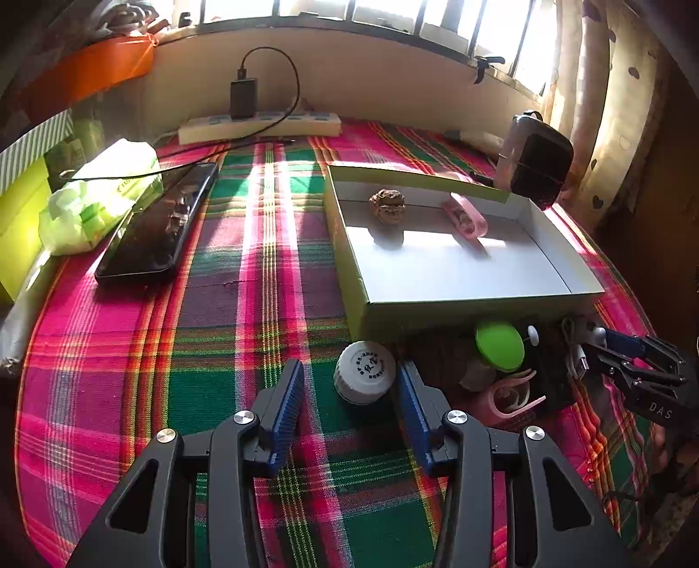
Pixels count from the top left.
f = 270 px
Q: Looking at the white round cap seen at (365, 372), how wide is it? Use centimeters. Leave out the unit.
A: 2.7
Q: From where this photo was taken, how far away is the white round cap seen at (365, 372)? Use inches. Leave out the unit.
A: 4.5
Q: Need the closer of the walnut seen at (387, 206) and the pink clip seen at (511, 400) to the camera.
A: pink clip
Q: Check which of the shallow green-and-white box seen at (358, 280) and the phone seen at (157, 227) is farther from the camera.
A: phone
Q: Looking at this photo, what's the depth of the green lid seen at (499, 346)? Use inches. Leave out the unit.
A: 4.7
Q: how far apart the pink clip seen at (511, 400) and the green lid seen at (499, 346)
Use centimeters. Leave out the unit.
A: 3.3
